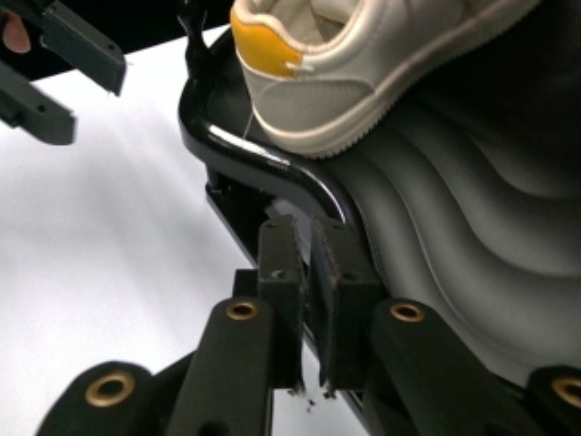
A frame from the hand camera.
I need the actual distance from the spot at (293, 102) to the spot at (391, 29), not the on-screen one. Reply in plain English.
=> Somewhere around 44mm.
I'd like the distance from the camera to the spot at (293, 102). Reply in plain English.
=> It's roughly 158mm from the lens.
Camera-to-spot at (215, 73) range? Reply in plain English.
=> Somewhere near 244mm.
